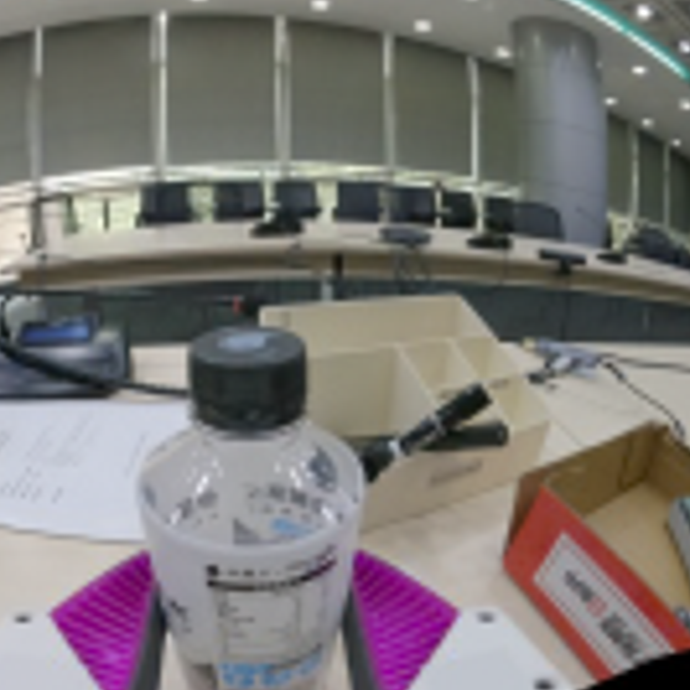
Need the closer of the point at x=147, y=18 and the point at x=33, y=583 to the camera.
point at x=33, y=583
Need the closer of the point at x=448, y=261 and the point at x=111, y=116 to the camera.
point at x=448, y=261
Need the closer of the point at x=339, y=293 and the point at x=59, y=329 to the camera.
point at x=59, y=329
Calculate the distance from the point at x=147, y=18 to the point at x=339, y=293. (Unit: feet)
13.8
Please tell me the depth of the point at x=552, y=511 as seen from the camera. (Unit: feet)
0.8
